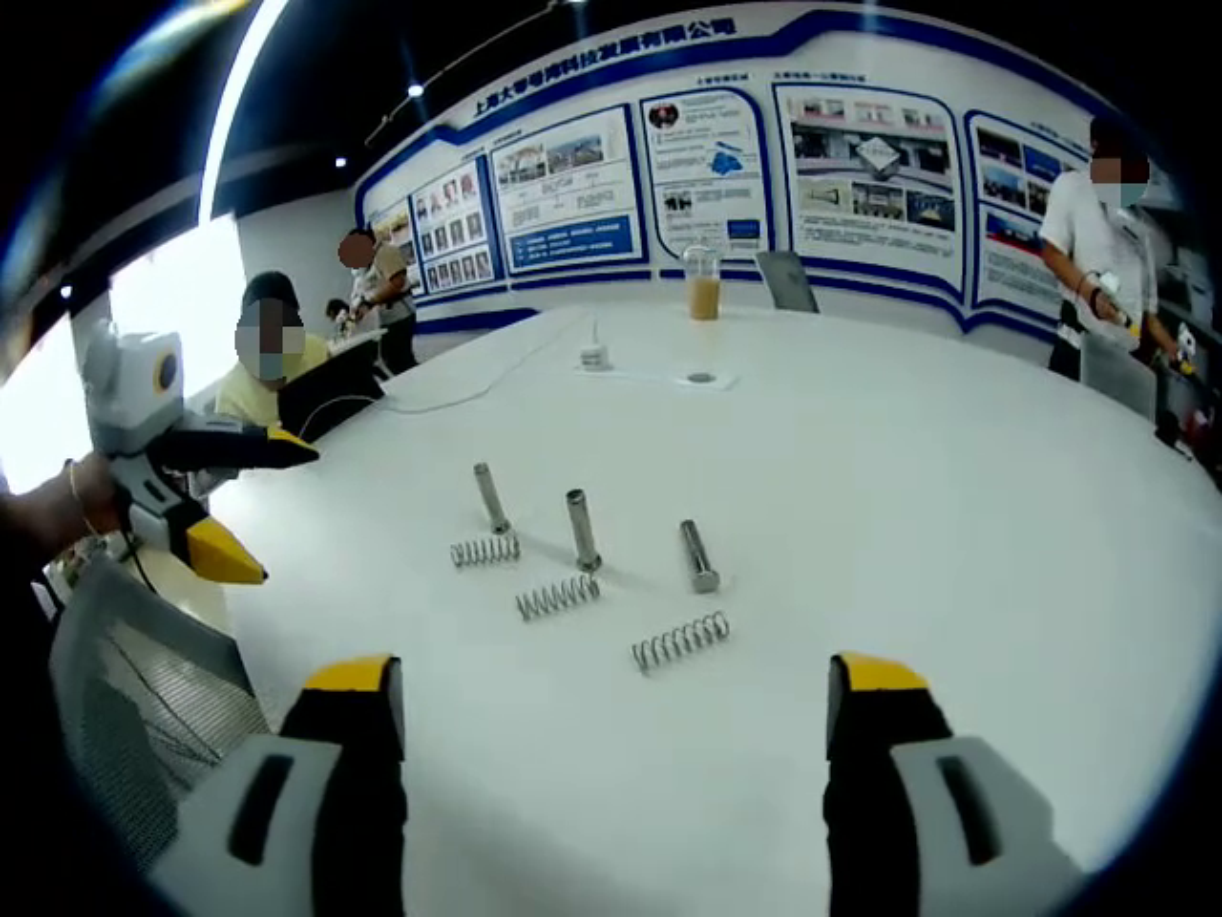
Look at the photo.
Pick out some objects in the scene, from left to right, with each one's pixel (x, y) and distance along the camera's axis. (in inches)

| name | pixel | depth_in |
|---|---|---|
| laptop | [317, 402] | 22.0 |
| metal spring | [485, 551] | 11.3 |
| metal bolt | [499, 522] | 11.9 |
| metal spring | [539, 602] | 9.4 |
| metal bolt | [589, 560] | 10.2 |
| small white device | [594, 356] | 23.0 |
| metal spring | [655, 652] | 7.9 |
| metal bolt | [705, 579] | 9.0 |
| gray mesh chair | [783, 274] | 42.6 |

